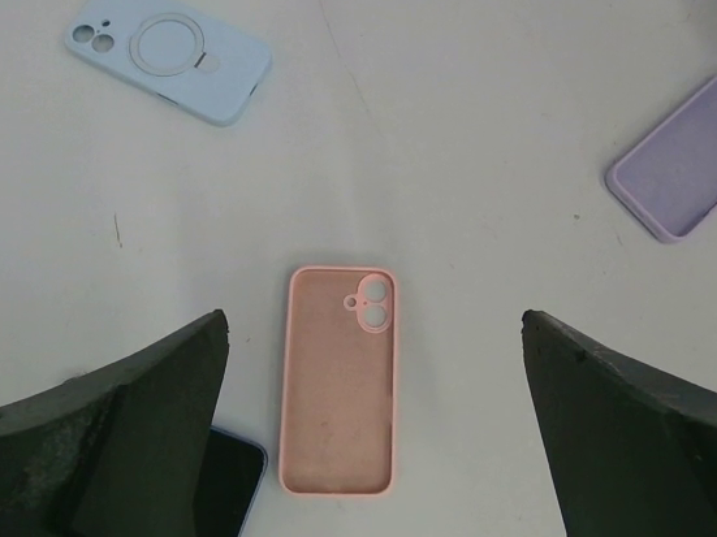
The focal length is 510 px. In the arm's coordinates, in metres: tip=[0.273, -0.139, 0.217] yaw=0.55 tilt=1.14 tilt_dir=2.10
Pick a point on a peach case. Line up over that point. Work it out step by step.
Peach case: pixel (341, 379)
Where the gripper would land: (362, 366)
Gap right in the picture ≈ -0.015 m
Gap up in the picture ≈ -0.009 m
Picture right, in the arm's axes = (cos(yaw), sin(yaw)) = (cos(0.55), sin(0.55)) = (0.853, 0.523)
Picture up, in the arm's axes = (-sin(yaw), cos(yaw)) = (-0.523, 0.853)
Move = gap right × picture right + gap up × picture up = -0.015 × (0.853, 0.523) + (-0.009) × (-0.523, 0.853) = (-0.008, -0.016) m
New position = tip + move = (0.273, -0.139) + (-0.008, -0.016) = (0.265, -0.155) m
Length of the move = √((-0.008)² + (-0.016)²) = 0.018 m
Lined up before the move (within 0.02 m)? 0.018 < 0.02, so yes
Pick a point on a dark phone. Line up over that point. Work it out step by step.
Dark phone: pixel (234, 463)
Where the gripper would land: (362, 366)
Gap right in the picture ≈ -0.083 m
Gap up in the picture ≈ -0.062 m
Picture right, in the arm's axes = (cos(yaw), sin(yaw)) = (cos(0.55), sin(0.55)) = (0.853, 0.523)
Picture up, in the arm's axes = (-sin(yaw), cos(yaw)) = (-0.523, 0.853)
Move = gap right × picture right + gap up × picture up = -0.083 × (0.853, 0.523) + (-0.062) × (-0.523, 0.853) = (-0.038, -0.096) m
New position = tip + move = (0.273, -0.139) + (-0.038, -0.096) = (0.235, -0.235) m
Length of the move = √((-0.038)² + (-0.096)²) = 0.103 m
Lined up before the move (within 0.02 m)? 0.103 ≥ 0.02, so no
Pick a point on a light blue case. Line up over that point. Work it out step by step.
Light blue case: pixel (159, 44)
Where the gripper would land: (362, 366)
Gap right in the picture ≈ -0.158 m
Gap up in the picture ≈ 0.241 m
Picture right, in the arm's axes = (cos(yaw), sin(yaw)) = (cos(0.55), sin(0.55)) = (0.853, 0.523)
Picture up, in the arm's axes = (-sin(yaw), cos(yaw)) = (-0.523, 0.853)
Move = gap right × picture right + gap up × picture up = -0.158 × (0.853, 0.523) + 0.241 × (-0.523, 0.853) = (-0.261, 0.123) m
New position = tip + move = (0.273, -0.139) + (-0.261, 0.123) = (0.012, -0.016) m
Length of the move = √((-0.261)² + 0.123²) = 0.289 m
Lined up before the move (within 0.02 m)? 0.289 ≥ 0.02, so no
